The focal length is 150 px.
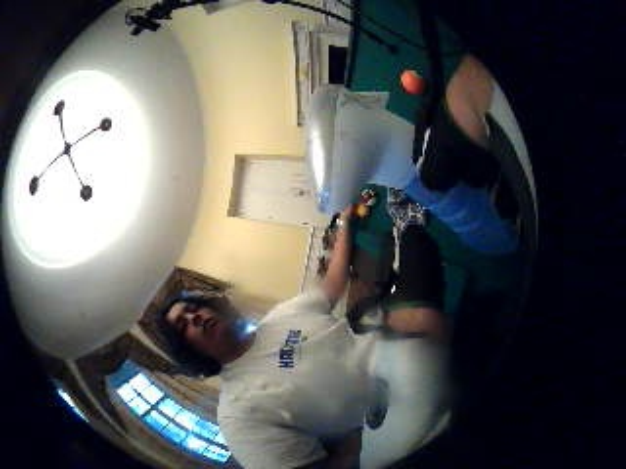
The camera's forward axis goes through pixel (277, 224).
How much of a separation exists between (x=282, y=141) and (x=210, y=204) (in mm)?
2237

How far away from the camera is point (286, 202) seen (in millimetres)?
3342

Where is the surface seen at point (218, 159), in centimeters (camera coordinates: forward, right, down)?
(335.2, -143.5, -158.1)

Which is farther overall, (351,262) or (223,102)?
(223,102)

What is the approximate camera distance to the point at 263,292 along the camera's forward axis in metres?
2.677

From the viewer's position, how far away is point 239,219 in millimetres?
3328

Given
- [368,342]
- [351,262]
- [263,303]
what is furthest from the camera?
[263,303]

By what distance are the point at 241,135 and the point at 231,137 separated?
0.247m

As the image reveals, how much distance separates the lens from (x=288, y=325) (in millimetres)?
427

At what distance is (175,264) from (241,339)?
11.270 feet

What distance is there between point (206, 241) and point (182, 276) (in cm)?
94.5

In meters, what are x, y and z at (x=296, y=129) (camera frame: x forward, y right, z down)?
(2.768, 0.388, -1.932)

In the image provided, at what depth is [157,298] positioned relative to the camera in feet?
7.191

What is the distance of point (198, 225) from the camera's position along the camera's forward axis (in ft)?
11.246

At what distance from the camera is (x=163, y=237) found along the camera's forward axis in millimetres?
2684

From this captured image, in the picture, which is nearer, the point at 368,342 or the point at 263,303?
the point at 368,342

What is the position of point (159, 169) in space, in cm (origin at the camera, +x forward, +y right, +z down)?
(239.5, -233.1, -109.5)

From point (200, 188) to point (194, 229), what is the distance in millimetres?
1025

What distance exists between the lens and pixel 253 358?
0.330 metres

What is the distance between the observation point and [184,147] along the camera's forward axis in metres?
2.790

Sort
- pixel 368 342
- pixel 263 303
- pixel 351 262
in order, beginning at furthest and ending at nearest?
pixel 263 303, pixel 351 262, pixel 368 342

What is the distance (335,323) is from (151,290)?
3.563 metres
